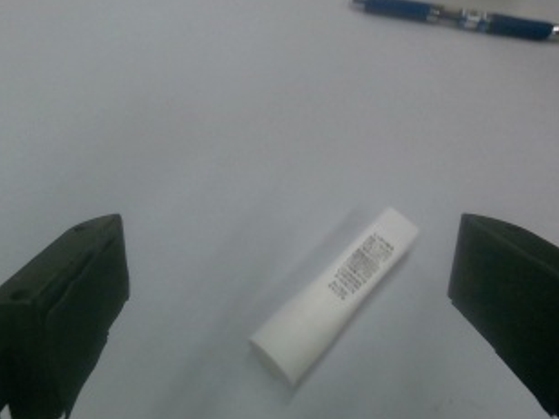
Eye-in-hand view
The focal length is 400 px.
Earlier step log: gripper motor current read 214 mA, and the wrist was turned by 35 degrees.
<question>Tell me the distance between the camera and the white tube at (336, 294). Use cm. Just the number.</question>
<answer>16.9</answer>
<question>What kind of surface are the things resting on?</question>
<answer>They are resting on a plain, pale grey or white surface.</answer>
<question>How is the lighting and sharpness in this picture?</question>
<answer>The light is dim and soft, and the image looks slightly blurry and grainy.</answer>
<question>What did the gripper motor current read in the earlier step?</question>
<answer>The gripper motor current read 214 mA.</answer>
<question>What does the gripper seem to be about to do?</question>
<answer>Possibly pick up the small white object</answer>
